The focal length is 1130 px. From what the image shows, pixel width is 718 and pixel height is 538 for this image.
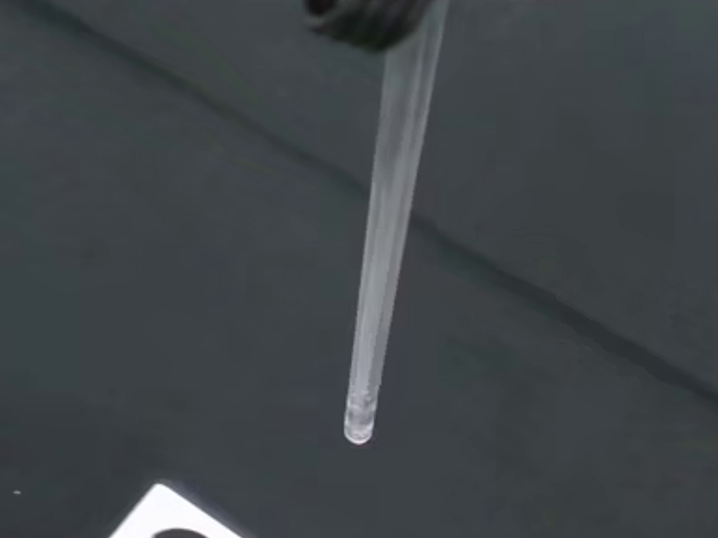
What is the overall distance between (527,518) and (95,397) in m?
0.194

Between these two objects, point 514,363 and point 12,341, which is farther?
point 514,363

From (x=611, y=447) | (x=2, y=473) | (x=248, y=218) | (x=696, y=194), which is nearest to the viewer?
(x=2, y=473)

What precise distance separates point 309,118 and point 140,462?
233mm

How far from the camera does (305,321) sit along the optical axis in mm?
540

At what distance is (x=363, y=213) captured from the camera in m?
0.591

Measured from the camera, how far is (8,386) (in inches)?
19.09

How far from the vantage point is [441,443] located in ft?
1.685

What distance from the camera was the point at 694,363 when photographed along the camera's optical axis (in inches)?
22.64

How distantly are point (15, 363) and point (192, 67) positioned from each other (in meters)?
0.216

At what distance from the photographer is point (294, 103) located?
0.632m

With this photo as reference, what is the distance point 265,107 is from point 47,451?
23.9cm

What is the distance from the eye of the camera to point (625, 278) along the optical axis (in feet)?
1.974

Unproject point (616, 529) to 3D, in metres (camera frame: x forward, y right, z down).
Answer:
(0.506, 0.112, 0.114)

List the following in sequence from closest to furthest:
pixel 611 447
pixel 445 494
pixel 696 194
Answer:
pixel 445 494 < pixel 611 447 < pixel 696 194

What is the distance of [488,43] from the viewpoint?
0.703m

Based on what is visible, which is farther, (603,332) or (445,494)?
(603,332)

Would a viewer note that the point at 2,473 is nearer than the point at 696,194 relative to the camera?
Yes

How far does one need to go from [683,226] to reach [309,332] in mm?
232

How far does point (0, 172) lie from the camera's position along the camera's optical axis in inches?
21.89

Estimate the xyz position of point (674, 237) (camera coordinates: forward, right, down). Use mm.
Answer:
(630, 172, -18)

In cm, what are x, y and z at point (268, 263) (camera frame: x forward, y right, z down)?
(55.6, -4.4, -0.3)

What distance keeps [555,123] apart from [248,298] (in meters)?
0.233
